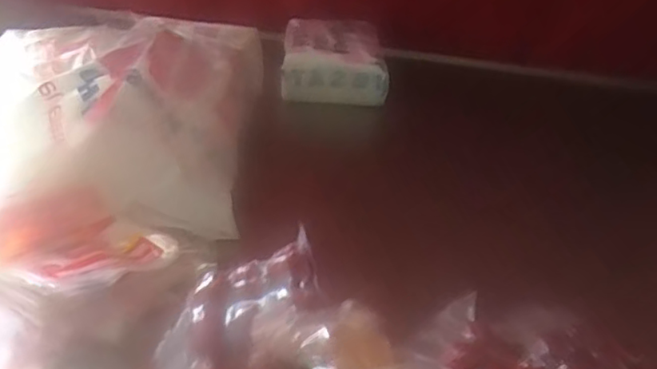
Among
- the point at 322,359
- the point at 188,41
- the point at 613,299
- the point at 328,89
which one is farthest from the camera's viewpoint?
the point at 328,89

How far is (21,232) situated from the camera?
644 millimetres

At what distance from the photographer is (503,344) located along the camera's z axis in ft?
1.918

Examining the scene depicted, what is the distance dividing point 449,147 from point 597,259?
290 mm

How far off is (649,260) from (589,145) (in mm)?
143

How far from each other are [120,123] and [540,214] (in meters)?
0.549

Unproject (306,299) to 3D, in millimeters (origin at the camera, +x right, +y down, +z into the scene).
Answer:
(-15, 77, 409)

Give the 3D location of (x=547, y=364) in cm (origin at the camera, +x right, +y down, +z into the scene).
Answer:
(17.7, 14.6, 49.5)

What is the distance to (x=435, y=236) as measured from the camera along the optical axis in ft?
3.314

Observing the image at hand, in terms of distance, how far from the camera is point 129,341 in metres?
0.609

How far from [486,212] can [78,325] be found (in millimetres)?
595

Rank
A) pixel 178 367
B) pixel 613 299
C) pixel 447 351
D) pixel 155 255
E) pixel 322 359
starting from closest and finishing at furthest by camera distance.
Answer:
pixel 322 359, pixel 178 367, pixel 447 351, pixel 155 255, pixel 613 299

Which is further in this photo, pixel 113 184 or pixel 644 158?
pixel 113 184

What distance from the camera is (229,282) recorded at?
1.468 feet

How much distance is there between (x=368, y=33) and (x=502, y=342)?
2.251ft

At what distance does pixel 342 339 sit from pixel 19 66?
747mm

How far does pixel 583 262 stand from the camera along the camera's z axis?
789 millimetres

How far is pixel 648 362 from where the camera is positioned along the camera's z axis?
0.757 m

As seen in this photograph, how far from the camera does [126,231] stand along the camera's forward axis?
69.7cm

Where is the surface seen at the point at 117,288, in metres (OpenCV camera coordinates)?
(-0.209, 0.103, 0.604)

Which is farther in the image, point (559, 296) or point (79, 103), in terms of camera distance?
point (559, 296)

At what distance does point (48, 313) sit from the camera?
0.563 metres

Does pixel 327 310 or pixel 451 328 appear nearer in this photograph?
pixel 327 310
